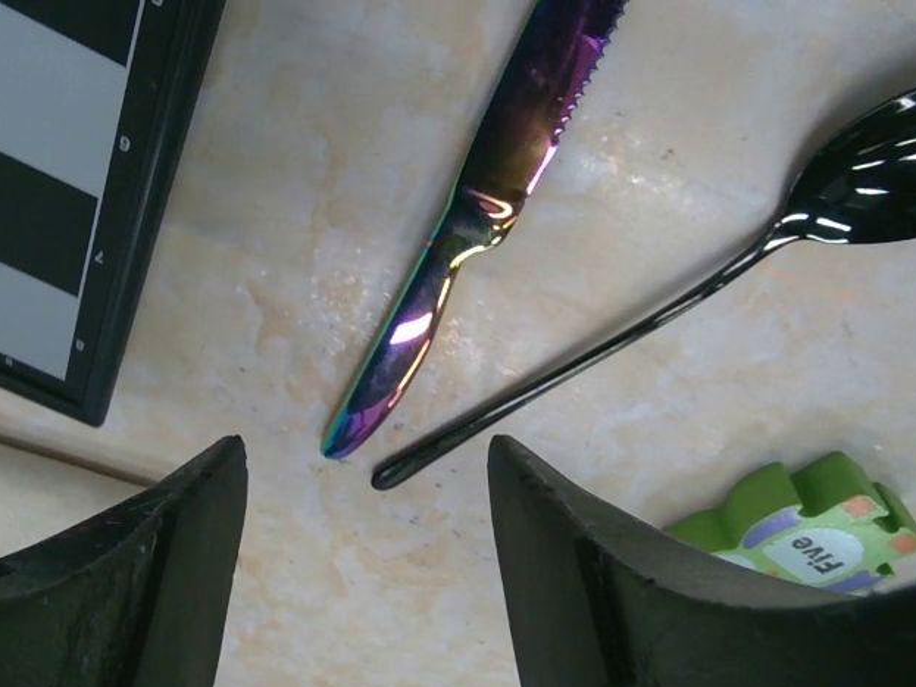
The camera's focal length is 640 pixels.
If the image is cropped to the columns between its left edge and the spoon seen at x=904, y=180's center, is the purple-blue knife seen at x=563, y=40's center inside the crop?
1) no 2) yes
-> 2
Were the wrist camera rolled upside down about its lens axis, would the purple-blue knife seen at x=563, y=40 show up to the right or left of the spoon seen at x=904, y=180?
1) right 2) left
-> 1
